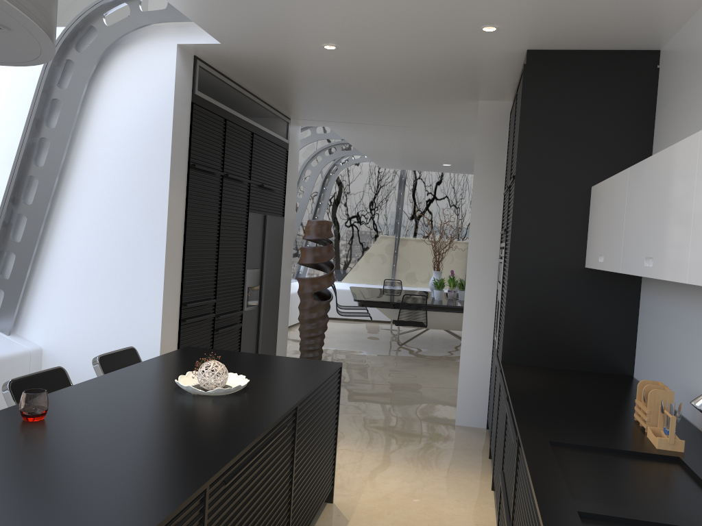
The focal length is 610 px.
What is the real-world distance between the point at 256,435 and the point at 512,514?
1.14m

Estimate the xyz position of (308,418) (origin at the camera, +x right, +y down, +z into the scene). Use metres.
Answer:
(-0.21, 0.76, 2.98)

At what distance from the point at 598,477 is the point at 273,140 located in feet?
16.2

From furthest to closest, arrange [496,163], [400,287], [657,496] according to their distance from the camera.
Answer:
[400,287], [496,163], [657,496]

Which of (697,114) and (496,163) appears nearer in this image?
(697,114)

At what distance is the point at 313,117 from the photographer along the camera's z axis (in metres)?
6.59

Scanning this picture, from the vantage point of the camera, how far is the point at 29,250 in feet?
14.8

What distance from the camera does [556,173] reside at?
3.90 metres

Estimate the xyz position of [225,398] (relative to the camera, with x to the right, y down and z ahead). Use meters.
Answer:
(-0.56, 0.60, 2.69)

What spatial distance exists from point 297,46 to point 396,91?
51.2 inches

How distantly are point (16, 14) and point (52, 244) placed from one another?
390 centimetres

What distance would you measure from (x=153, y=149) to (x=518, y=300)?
108 inches

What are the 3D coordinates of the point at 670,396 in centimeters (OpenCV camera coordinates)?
(136, 57, 258)

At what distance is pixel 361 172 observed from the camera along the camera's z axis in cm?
1179

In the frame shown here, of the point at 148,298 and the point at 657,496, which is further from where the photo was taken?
the point at 148,298

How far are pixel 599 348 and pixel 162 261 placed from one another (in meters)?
3.03

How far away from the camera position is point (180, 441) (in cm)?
211

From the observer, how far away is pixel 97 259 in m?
4.48

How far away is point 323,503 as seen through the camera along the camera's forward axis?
3417mm

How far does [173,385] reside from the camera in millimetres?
2863

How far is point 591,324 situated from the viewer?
3.88 m

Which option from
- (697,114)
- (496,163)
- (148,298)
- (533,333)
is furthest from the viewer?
(496,163)

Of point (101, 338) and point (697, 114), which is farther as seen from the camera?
point (101, 338)
